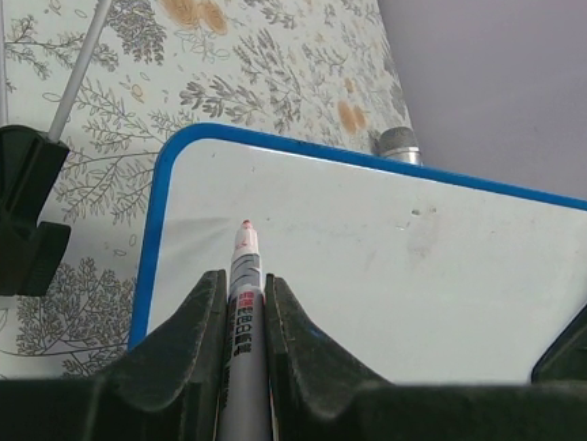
Query: Say how far the spot at (459, 129) is from the spot at (287, 121).
a: 938 millimetres
b: 441 millimetres
c: 208 millimetres
Result: b
Query: Say how far the spot at (485, 355) is from the spot at (186, 18).
a: 497 millimetres
b: 297 millimetres
Result: b
Query: Say how far the spot at (87, 174) is from the spot at (68, 287).
a: 61 millimetres
b: 98 millimetres
Result: a
Query: Which is closer to the camera if you compare the spot at (238, 247) and the spot at (87, 174)?
a: the spot at (87, 174)
b: the spot at (238, 247)
Result: b
Query: Figure out whether the spot at (287, 121) or the spot at (485, 355) is nearer the camera.
a: the spot at (485, 355)
b: the spot at (287, 121)
Result: a
Query: the depth at the spot at (186, 18)?
a: 379 millimetres
b: 1066 millimetres
c: 635 millimetres
Result: a
Query: Work out whether the spot at (68, 287) or the spot at (459, 129) is the more distant one.
a: the spot at (68, 287)
b: the spot at (459, 129)
Result: b
